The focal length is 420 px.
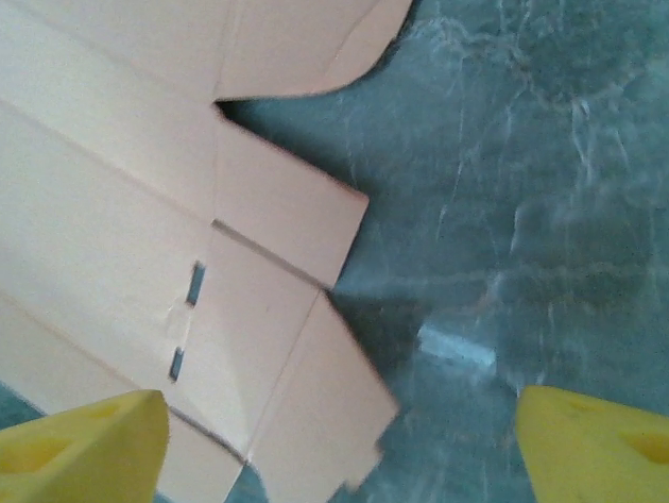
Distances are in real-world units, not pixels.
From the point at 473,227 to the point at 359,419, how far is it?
3.25 inches

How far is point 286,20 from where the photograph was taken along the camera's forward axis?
0.333ft

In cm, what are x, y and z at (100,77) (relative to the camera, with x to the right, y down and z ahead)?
(-7.3, -5.5, 13.0)

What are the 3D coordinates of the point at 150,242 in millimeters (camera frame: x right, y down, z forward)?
(-67, -3, 151)

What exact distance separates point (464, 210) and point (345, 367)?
0.067m

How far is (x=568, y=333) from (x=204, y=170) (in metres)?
0.113

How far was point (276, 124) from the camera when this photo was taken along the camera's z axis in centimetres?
11.4

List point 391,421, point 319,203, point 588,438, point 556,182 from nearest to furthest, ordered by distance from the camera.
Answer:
point 588,438, point 556,182, point 319,203, point 391,421

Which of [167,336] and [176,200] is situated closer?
[176,200]

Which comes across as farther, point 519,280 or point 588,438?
point 519,280

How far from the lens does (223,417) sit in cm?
17.7

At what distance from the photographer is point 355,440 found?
0.152 metres

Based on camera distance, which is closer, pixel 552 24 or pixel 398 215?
pixel 552 24

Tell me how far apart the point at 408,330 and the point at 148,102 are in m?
0.105

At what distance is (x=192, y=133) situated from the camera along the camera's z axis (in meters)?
0.125

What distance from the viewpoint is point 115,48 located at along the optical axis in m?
0.123

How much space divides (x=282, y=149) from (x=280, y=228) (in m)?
0.024

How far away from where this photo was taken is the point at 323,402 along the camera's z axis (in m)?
0.150

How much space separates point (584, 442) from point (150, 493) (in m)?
0.085

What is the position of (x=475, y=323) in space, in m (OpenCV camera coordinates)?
(0.039, 0.020, 0.115)

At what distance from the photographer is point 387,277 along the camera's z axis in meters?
0.120

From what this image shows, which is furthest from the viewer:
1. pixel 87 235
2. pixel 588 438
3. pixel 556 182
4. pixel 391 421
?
pixel 87 235

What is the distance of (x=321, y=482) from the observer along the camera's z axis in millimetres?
169
